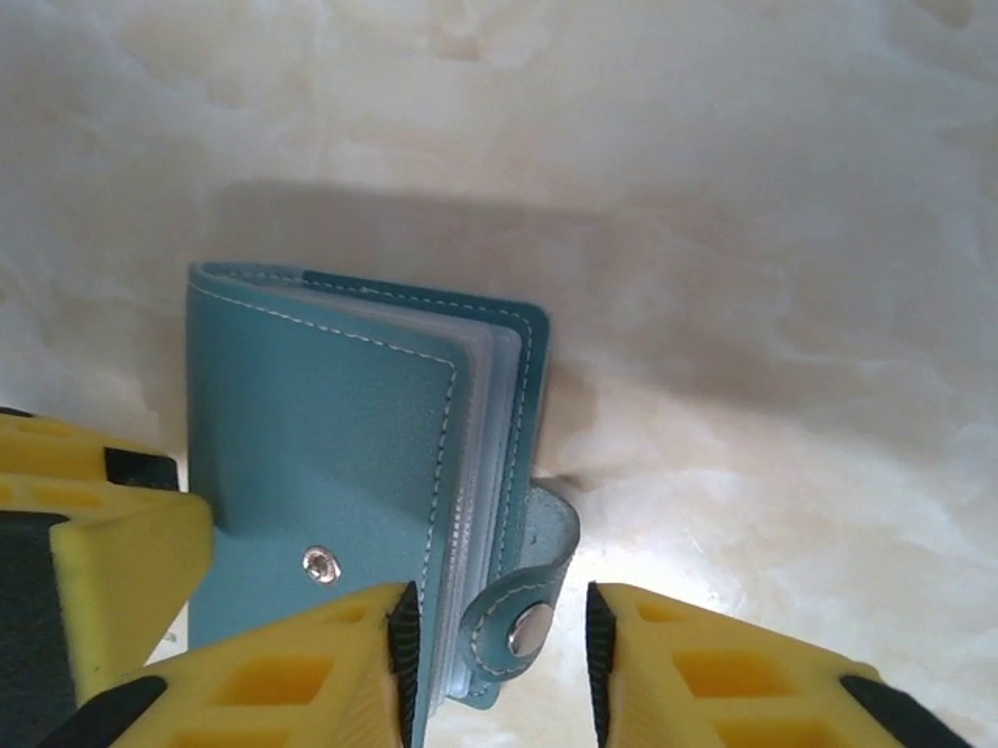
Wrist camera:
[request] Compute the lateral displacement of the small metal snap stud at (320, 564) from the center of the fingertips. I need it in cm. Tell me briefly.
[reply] It's 3.7 centimeters left.
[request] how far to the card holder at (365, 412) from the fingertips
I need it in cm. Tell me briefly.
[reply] Looks like 4.2 centimeters.
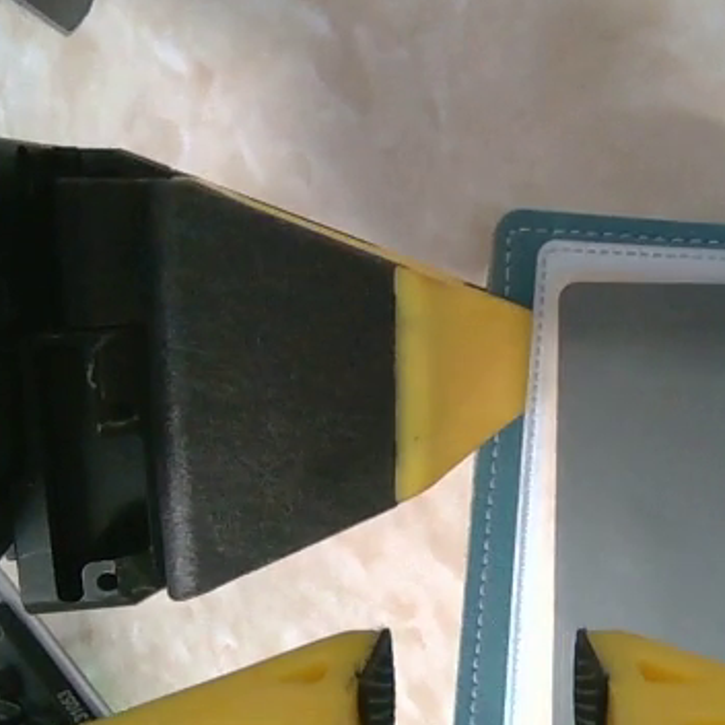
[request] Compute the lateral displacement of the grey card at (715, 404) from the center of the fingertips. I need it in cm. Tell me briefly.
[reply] It's 3.9 centimeters right.
